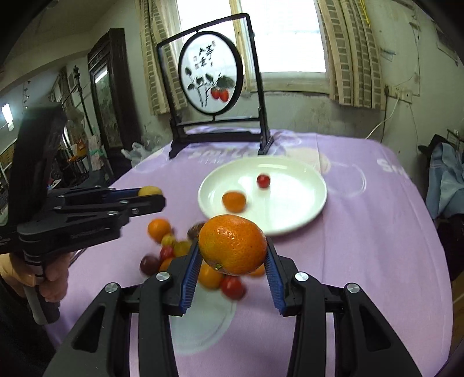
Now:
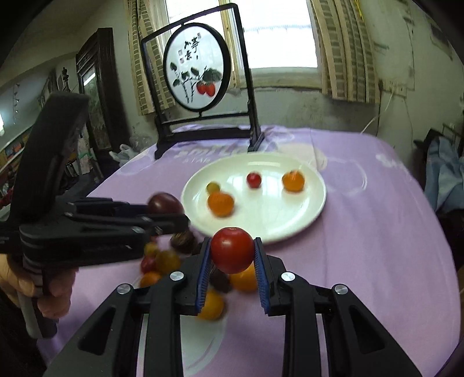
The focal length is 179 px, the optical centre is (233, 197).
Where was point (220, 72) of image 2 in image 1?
[234, 80]
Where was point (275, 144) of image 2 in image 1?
[283, 148]
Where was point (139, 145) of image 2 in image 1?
[151, 144]
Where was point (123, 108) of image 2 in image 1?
[135, 108]
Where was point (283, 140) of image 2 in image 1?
[291, 144]
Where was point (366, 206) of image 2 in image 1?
[364, 207]
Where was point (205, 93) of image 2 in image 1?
[219, 99]
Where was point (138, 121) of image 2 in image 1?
[150, 120]
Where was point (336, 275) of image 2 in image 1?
[333, 267]
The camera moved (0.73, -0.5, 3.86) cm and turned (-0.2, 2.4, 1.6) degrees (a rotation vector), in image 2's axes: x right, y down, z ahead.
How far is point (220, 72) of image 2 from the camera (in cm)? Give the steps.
In image 1: (234, 80)
Lens distortion: too large to triangulate
Estimated depth ≈ 37.4 cm
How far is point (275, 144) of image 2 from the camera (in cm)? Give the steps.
In image 1: (283, 148)
Lens distortion: small
With the camera's turn undone = (283, 148) rotated by (0.2, -2.4, -1.6) degrees = (274, 147)
Disparity in y = 147 − 144 = 3 px, too small to triangulate
Estimated depth ≈ 48.8 cm
